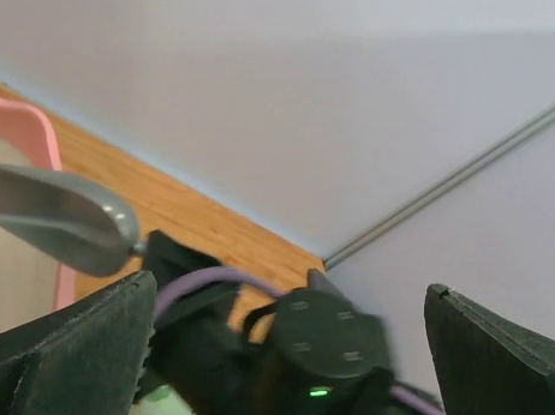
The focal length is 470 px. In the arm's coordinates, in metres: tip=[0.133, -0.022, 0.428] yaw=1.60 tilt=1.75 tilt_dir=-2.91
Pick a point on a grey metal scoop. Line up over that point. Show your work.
Grey metal scoop: at (76, 221)
Where the gripper would land: below the picture
Offset right in the picture ≈ -0.041 m
Offset up in the picture ≈ 0.205 m
Picture right, in the arm's axes = (cos(yaw), sin(yaw)) = (cos(1.60), sin(1.60)) = (-0.029, 1.000)
Picture up, in the arm's axes = (-sin(yaw), cos(yaw)) = (-1.000, -0.029)
Move = offset right × picture right + offset up × picture up = -0.041 × (-0.029, 1.000) + 0.205 × (-1.000, -0.029) = (-0.204, -0.047) m
New position = tip + move = (0.133, -0.022) + (-0.204, -0.047) = (-0.071, -0.069) m
Distance to move = √((-0.204)² + (-0.047)²) = 0.209 m
Lined up before moving (within 0.02 m)? 0.209 ≥ 0.02, so no
